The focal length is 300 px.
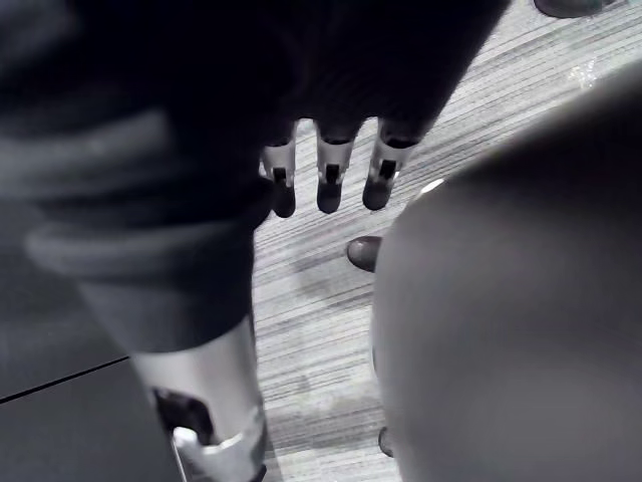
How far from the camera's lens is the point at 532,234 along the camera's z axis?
0.420 ft

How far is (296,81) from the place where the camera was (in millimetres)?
60

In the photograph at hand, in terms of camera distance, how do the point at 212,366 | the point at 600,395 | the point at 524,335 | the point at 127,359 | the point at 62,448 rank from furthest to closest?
1. the point at 127,359
2. the point at 62,448
3. the point at 524,335
4. the point at 600,395
5. the point at 212,366

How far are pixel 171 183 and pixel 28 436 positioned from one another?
1.303ft

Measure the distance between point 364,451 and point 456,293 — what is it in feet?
1.77

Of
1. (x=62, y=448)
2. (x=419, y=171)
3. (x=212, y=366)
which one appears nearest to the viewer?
(x=212, y=366)

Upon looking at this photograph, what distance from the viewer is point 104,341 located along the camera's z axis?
1.306 feet

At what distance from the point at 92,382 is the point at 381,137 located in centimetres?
43.3

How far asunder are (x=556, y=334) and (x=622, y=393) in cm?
2.4

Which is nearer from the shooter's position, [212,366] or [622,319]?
[212,366]

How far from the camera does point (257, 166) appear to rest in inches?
2.55

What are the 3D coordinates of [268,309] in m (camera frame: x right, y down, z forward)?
(-0.088, 0.113, 0.600)

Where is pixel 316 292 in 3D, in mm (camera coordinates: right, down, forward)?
(7, 76, 572)

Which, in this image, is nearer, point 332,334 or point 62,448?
point 62,448

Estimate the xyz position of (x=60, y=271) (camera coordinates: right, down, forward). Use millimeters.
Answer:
(-49, 4, 59)

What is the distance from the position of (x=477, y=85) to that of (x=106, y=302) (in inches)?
23.76

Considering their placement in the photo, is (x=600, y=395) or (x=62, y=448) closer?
(x=600, y=395)

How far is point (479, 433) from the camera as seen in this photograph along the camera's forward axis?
123 millimetres

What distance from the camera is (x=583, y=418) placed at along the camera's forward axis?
9.7 centimetres

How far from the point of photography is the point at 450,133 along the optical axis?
507mm

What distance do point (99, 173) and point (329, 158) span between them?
0.12 meters

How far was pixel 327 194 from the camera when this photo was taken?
182mm

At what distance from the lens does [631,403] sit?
8.9 cm
